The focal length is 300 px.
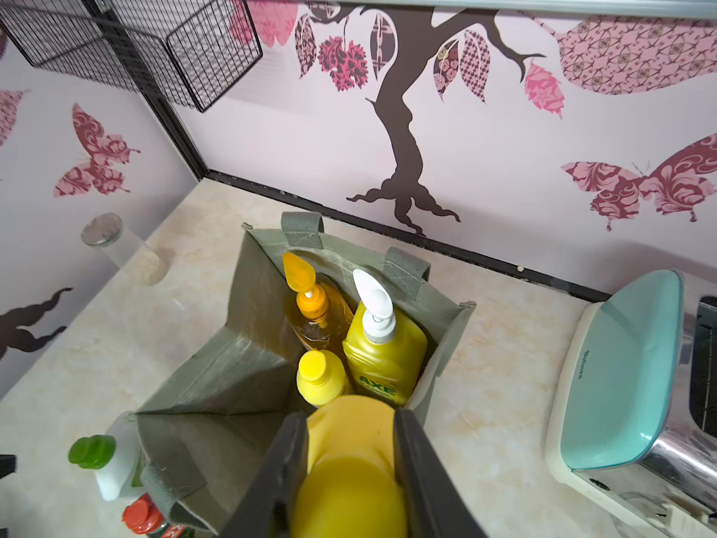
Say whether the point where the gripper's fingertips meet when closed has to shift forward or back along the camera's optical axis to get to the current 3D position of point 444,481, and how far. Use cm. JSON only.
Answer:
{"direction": "back", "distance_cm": 3.6}

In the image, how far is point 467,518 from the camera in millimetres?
54

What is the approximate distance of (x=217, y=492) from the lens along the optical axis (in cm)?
25.5

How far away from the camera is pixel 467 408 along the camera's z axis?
0.486 meters

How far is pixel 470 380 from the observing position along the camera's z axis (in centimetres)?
50.6

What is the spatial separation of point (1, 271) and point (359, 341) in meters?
0.696

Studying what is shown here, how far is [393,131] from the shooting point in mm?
516

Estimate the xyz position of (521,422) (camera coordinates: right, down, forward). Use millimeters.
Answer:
(247, 216, 471)

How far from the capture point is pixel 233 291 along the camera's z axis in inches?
11.62

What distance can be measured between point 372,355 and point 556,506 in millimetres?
343

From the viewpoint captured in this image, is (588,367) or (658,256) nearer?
(588,367)

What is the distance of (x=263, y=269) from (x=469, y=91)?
0.361 metres

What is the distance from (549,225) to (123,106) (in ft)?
2.907

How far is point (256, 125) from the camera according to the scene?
2.082ft

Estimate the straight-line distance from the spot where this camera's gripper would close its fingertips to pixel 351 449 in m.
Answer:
0.022

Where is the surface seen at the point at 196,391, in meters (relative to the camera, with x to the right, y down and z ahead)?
(-0.159, 0.111, 0.295)

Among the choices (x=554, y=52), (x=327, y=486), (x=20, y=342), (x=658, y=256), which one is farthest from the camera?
(x=20, y=342)

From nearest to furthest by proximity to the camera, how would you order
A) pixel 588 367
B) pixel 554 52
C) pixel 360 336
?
pixel 360 336
pixel 554 52
pixel 588 367

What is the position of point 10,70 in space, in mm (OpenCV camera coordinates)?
(-570, -303, 466)

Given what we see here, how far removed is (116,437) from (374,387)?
0.307 m

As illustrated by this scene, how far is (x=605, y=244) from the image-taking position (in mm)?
518

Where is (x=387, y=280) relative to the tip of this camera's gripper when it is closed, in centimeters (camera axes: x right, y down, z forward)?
(3.0, -3.7, 20.2)

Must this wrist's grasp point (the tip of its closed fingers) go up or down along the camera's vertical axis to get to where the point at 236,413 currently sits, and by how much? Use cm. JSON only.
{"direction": "down", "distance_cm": 12.3}

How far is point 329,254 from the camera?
0.325 metres

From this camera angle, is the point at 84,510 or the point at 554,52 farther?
the point at 84,510

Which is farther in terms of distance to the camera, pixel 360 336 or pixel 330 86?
pixel 330 86

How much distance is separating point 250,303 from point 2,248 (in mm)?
576
